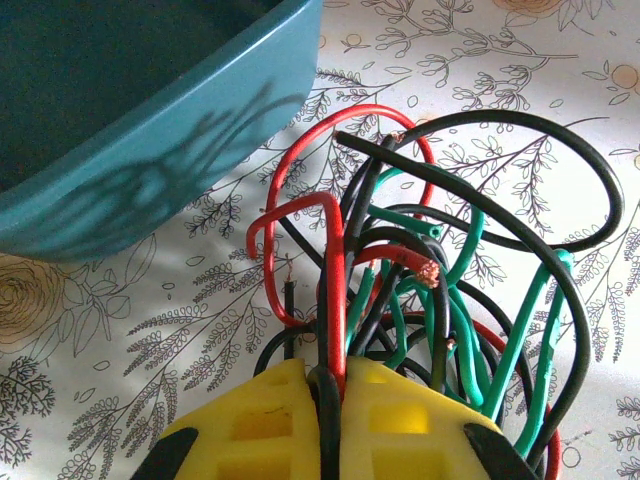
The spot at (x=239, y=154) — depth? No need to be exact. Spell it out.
fifteen centimetres
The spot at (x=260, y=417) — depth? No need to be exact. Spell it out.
seven centimetres
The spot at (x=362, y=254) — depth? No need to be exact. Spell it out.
nine centimetres
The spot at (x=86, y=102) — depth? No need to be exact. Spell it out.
sixteen centimetres
